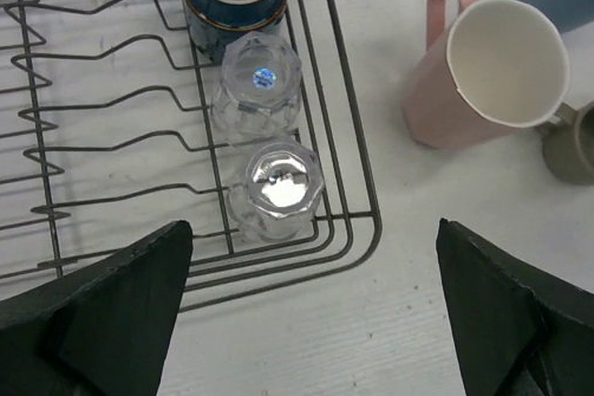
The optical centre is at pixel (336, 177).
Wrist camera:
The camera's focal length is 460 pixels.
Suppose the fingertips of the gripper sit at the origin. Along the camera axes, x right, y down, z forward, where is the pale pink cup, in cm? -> [11.6, -9.3, 17.4]
